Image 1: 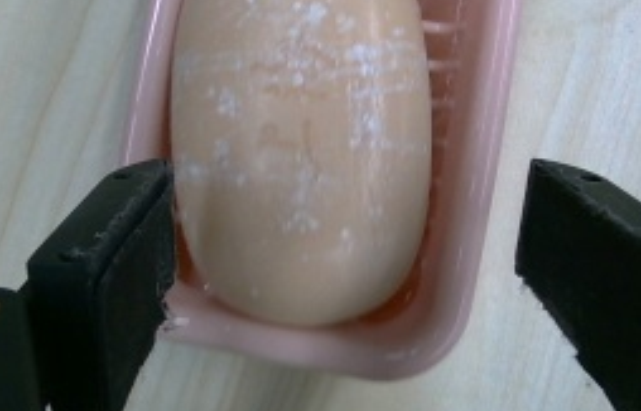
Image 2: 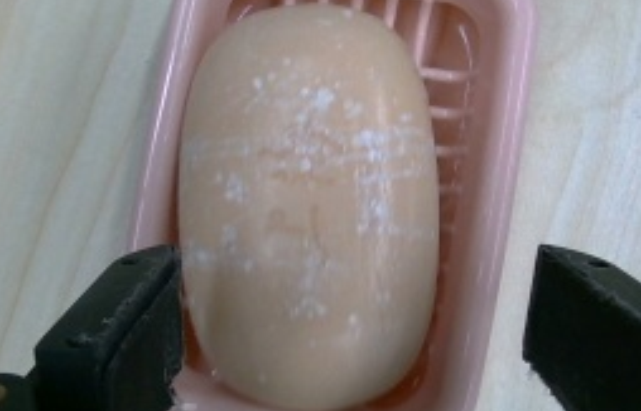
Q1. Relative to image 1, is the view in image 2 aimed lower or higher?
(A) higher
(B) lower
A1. A

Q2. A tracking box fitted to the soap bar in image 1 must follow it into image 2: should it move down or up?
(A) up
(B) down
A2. B

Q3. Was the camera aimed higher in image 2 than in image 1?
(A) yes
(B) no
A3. A

